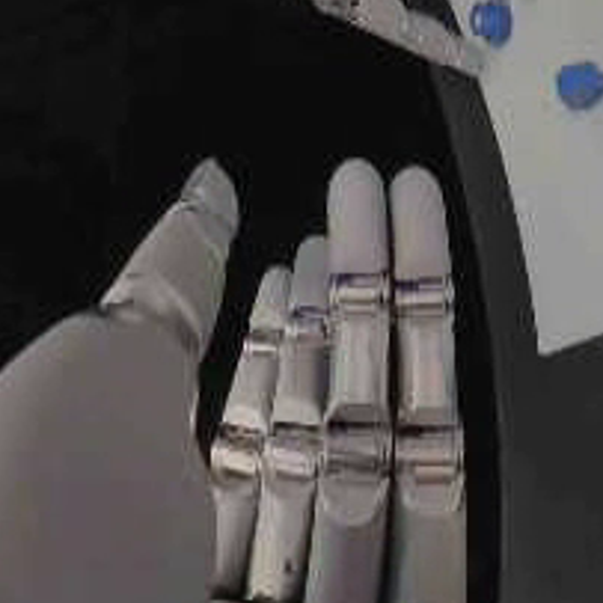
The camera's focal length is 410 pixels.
Find the distance between the spot at pixel 96,158 and the camera.
Options: 68.7 cm | 47.0 cm

68.7 cm

For the log: distance between the spot at pixel 200,1 and the spot at pixel 506,331?
Options: 56.2 cm | 83.2 cm

83.2 cm

Give me the depth of the spot at pixel 147,108.
Options: 46.7 cm | 111.8 cm | 72.3 cm | 30.2 cm

72.3 cm

What's the depth to the spot at pixel 200,1?
Options: 80.7 cm | 46.7 cm | 139.6 cm

80.7 cm

Say which is nearer to the lens: the spot at pixel 37,16 or the spot at pixel 506,331.
Options: the spot at pixel 37,16 | the spot at pixel 506,331

the spot at pixel 506,331

How far apart are the spot at pixel 69,129 and the spot at pixel 31,176 in real space, point to point?
Options: 11.0 cm | 17.3 cm | 7.0 cm | 4.5 cm

11.0 cm

How far does the spot at pixel 69,129 lie from the point of view of this shot?
Options: 42.5 cm | 69.7 cm

69.7 cm

Checking: how far is the spot at pixel 31,176 from my camera right now?
Options: 295.3 cm | 140.1 cm | 622.6 cm | 66.4 cm

66.4 cm

